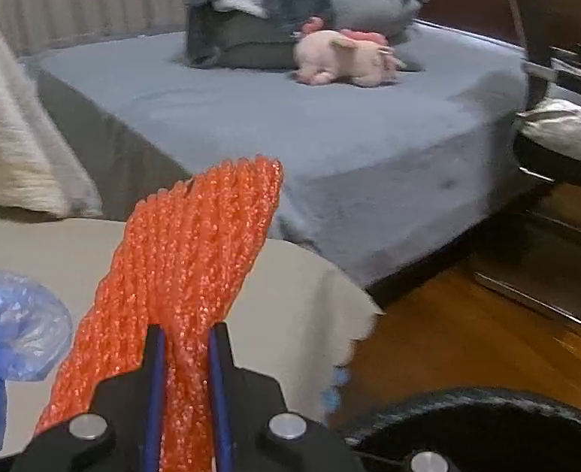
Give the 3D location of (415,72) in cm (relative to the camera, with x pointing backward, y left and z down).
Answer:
(-141.6, -43.0, -52.3)

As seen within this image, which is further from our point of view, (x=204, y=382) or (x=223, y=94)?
(x=223, y=94)

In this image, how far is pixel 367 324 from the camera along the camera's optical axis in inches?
19.57

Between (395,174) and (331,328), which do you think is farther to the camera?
(395,174)

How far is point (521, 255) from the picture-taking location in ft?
4.449

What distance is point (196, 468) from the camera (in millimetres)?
95

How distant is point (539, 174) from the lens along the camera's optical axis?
1.035 meters

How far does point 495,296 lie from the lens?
1222 mm

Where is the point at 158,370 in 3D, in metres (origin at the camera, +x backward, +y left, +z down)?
(-0.097, 0.028, 0.030)

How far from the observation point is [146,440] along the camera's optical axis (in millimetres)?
75

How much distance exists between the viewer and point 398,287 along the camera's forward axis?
1.250 metres

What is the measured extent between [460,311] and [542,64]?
687mm

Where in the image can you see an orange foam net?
(175,297)

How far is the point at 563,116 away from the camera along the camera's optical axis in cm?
101.9

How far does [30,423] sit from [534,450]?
0.412m

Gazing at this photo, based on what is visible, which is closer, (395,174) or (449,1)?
(395,174)

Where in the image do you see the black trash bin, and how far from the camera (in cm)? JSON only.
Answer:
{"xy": [521, 424], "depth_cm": 31.6}

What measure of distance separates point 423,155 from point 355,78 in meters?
0.391
